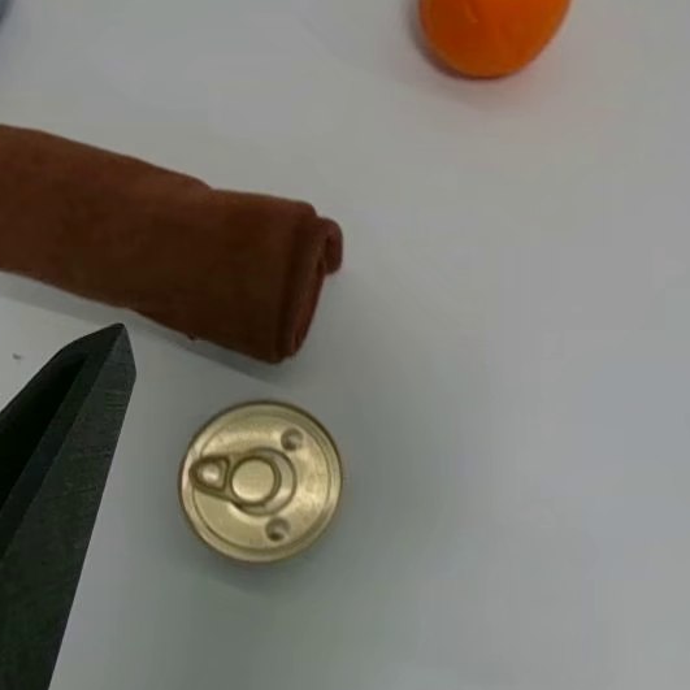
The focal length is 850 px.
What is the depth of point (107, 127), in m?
0.42
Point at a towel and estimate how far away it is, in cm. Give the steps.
Position in the image: (192, 254)
Endpoints: (125, 307), (170, 170)
Apparent size = sqrt((170 - 125)^2 + (307 - 170)^2) = 144 px
Real size ≈ 6.1 cm
Depth = focal length * real size / apparent size = 850 * 6.1 / 144 = 36.0 cm
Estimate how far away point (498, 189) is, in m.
0.42
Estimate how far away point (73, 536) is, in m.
0.10
